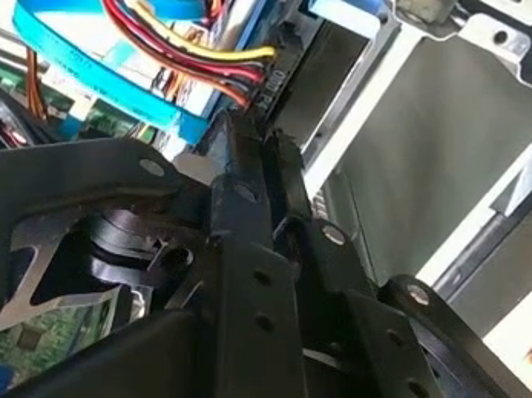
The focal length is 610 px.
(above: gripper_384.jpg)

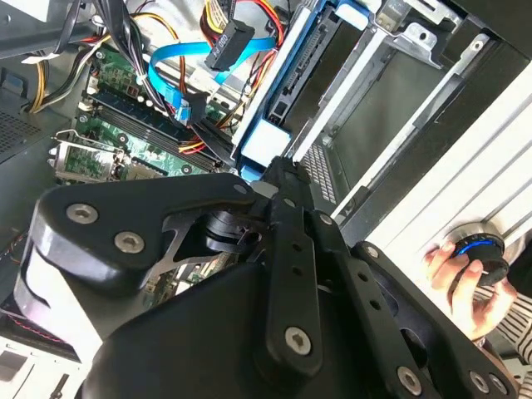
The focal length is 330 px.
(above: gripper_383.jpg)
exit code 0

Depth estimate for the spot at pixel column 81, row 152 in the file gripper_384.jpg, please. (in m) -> About 0.103m.
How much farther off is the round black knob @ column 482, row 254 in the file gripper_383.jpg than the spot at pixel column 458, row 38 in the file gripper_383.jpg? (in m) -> Roughly 0.231m.
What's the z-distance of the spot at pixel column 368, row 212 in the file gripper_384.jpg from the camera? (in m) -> I'd estimate 0.279m.
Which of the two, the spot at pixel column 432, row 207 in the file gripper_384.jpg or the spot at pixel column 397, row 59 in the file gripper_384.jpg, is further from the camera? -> The spot at pixel column 432, row 207 in the file gripper_384.jpg.
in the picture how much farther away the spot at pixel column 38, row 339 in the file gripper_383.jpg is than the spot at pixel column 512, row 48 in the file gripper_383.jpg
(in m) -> By about 0.163m.
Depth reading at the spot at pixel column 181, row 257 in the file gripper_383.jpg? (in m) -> 0.102m or so.
